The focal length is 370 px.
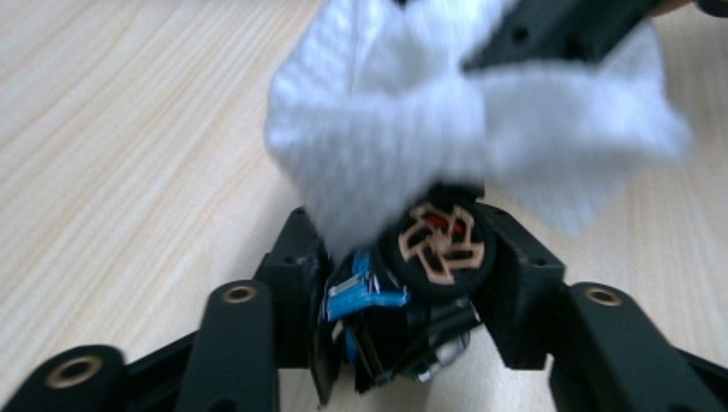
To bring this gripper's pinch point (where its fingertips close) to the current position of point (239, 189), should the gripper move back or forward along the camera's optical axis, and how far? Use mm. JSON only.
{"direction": "forward", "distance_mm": 42}

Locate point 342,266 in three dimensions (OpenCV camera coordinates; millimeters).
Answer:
(-5, 13, 78)

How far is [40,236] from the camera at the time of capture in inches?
5.68

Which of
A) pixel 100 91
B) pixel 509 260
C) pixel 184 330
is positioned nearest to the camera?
pixel 509 260

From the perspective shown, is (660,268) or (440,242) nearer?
(440,242)

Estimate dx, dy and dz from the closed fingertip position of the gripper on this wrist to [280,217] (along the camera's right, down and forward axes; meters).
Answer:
(-0.043, -0.003, 0.036)

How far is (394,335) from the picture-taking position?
0.253 ft

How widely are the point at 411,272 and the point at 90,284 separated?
126 millimetres

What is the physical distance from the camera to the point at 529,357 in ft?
0.239

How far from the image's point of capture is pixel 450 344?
0.078 m

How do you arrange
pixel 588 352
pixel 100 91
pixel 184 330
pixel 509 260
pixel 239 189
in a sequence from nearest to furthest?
pixel 588 352, pixel 509 260, pixel 184 330, pixel 239 189, pixel 100 91

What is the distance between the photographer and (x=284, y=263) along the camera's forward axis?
72 mm

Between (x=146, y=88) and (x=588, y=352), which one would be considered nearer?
(x=588, y=352)

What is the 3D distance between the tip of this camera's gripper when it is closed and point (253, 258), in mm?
59

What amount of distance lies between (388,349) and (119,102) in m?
0.179

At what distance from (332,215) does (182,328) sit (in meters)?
0.084

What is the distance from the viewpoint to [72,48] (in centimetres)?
19.8

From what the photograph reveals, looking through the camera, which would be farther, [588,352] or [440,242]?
[440,242]

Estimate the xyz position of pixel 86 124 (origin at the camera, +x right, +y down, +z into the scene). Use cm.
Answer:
(-12.9, -3.8, 17.2)

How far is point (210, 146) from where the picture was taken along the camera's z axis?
0.166 metres

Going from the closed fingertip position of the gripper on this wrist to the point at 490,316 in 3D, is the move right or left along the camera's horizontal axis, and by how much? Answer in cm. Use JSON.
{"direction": "right", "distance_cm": 1.8}

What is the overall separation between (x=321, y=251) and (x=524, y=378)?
87 millimetres

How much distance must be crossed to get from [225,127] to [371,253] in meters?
0.124

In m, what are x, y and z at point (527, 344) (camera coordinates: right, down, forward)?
(0.032, 0.027, 0.072)

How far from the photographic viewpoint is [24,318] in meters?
0.129

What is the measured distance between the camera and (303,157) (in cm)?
7.2

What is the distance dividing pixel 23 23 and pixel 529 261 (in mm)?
284
